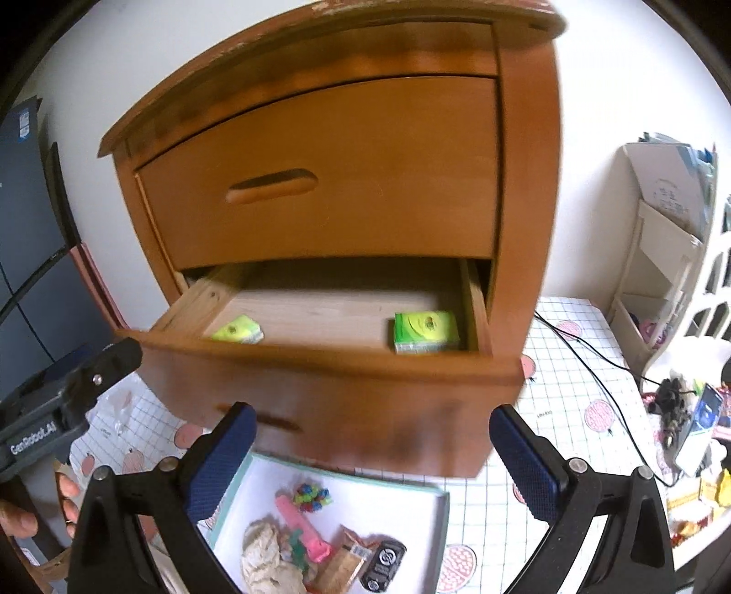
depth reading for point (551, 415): 0.374m
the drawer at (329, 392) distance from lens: 0.163m
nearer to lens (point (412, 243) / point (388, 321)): point (412, 243)
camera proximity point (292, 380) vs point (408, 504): point (292, 380)
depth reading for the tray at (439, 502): 0.305m
